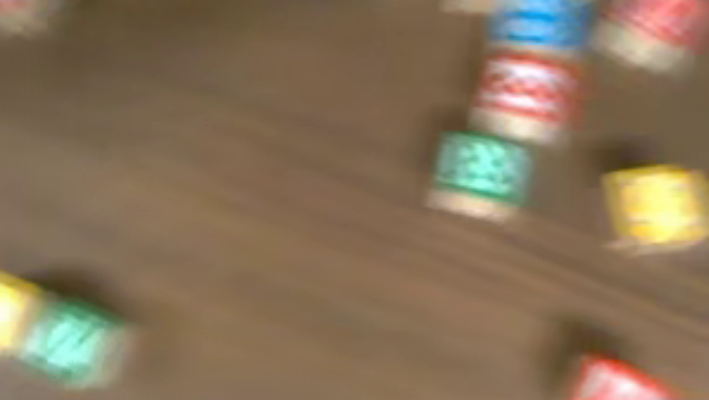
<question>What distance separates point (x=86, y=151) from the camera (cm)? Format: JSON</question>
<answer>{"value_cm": 41.3}</answer>
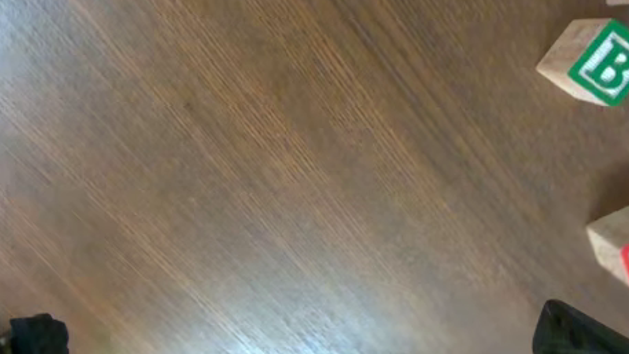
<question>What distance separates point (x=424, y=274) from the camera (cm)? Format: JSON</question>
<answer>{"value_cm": 28.5}</answer>
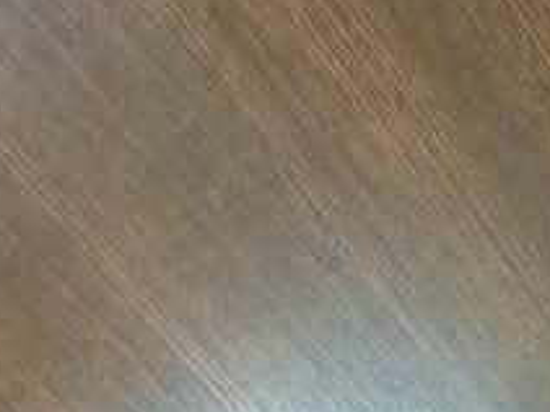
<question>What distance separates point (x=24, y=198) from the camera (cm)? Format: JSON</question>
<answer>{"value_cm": 28.8}</answer>
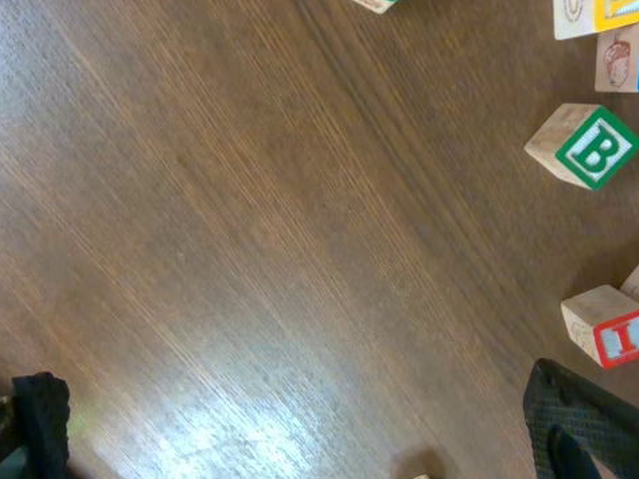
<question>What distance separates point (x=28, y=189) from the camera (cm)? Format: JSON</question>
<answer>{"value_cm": 24.5}</answer>
